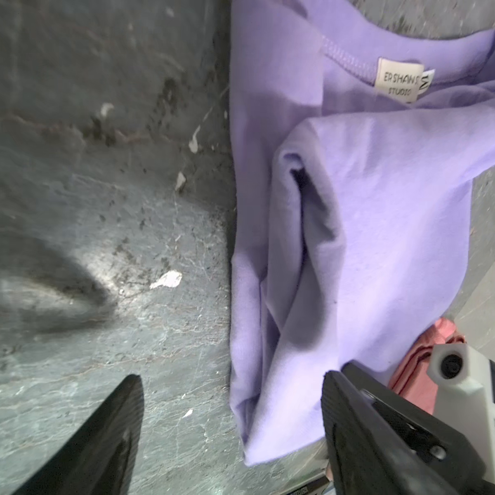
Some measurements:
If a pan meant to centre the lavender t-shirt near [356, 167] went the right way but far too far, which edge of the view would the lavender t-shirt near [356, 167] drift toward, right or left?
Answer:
left
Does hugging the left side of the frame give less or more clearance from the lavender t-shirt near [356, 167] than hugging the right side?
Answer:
more
